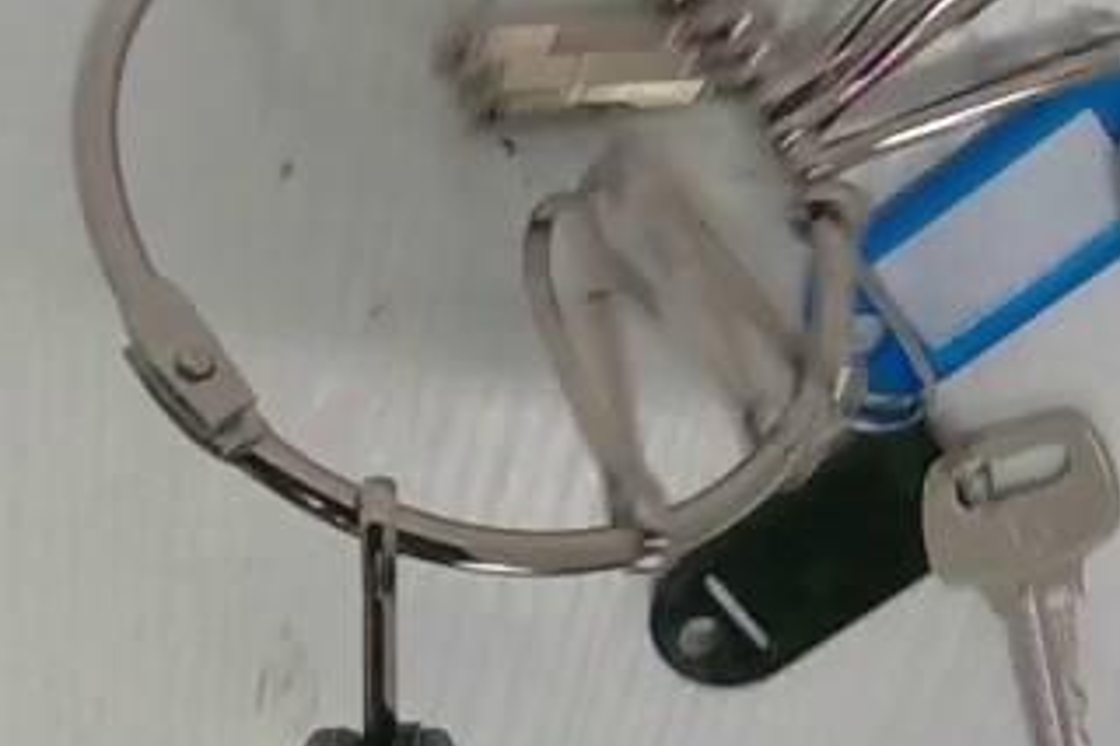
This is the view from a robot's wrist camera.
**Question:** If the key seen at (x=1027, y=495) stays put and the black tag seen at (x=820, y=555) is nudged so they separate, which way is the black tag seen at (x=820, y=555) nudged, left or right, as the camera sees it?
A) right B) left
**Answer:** B) left

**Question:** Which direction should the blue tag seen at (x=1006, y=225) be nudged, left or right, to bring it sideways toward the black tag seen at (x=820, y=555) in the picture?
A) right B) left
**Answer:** B) left

